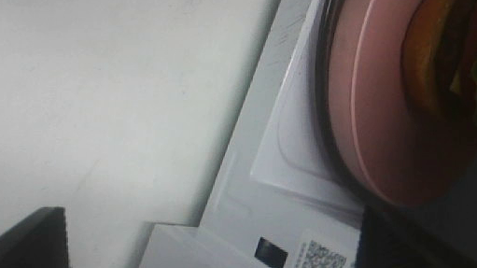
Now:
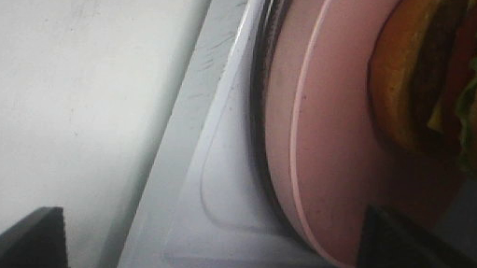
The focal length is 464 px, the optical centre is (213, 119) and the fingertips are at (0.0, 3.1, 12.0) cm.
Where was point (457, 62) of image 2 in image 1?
[472, 37]
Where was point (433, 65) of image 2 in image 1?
[453, 42]
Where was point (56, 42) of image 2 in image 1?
[175, 22]
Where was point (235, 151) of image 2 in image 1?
[302, 108]
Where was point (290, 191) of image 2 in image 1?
[351, 137]
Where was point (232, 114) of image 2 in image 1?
[301, 77]
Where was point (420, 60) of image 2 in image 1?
[443, 39]
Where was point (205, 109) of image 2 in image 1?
[283, 71]
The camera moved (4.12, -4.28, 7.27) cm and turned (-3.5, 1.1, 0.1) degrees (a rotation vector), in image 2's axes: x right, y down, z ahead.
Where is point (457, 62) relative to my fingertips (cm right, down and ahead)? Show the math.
In image 1: (472, 37)
Lens distortion: small
Corrected for the turn = (472, 37) rotated by (3.5, -1.1, -0.1) degrees = (463, 8)
Parallax in y = 8 - 62 = -54 px
Pixels from centre = 8 - 119 = -111 px
Depth = (focal length · move down - pixels from centre · move ahead) / parallax = (464 · (-4.28) - (-111) · 7.27) / (-54) = (-1985.92 - (-806.97)) / (-54) = -1178.95 / (-54) = 21.8 cm
Right of the camera = (x - centre x) · depth / focal length = (457 - 213) · 21.8 / 464 = 11.5 cm
Down from the camera = (y - centre y) · depth / focal length = (62 - 119) · 21.8 / 464 = -2.7 cm
Offset = (right, down, depth) - fingertips = (11.5, -2.7, 21.8) - (0.0, 3.1, 12.0) = (11.5, -5.8, 9.8) cm
Would the fingertips close on that exact spot? no
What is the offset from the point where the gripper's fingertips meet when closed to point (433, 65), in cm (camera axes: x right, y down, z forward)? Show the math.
In image 1: (453, 42)
Lens distortion: small
Corrected for the turn = (453, 42) rotated by (3.5, -1.1, -0.1) degrees = (444, 13)
Parallax in y = 13 - 65 = -52 px
Pixels from centre = 13 - 119 = -106 px
Depth = (focal length · move down - pixels from centre · move ahead) / parallax = (464 · (-4.28) - (-106) · 7.27) / (-52) = (-1985.92 - (-770.62)) / (-52) = -1215.3 / (-52) = 23.4 cm
Right of the camera = (x - centre x) · depth / focal length = (433 - 213) · 23.4 / 464 = 11.1 cm
Down from the camera = (y - centre y) · depth / focal length = (65 - 119) · 23.4 / 464 = -2.7 cm
Offset = (right, down, depth) - fingertips = (11.1, -2.7, 23.4) - (0.0, 3.1, 12.0) = (11.1, -5.8, 11.4) cm
Would the fingertips close on that exact spot? no
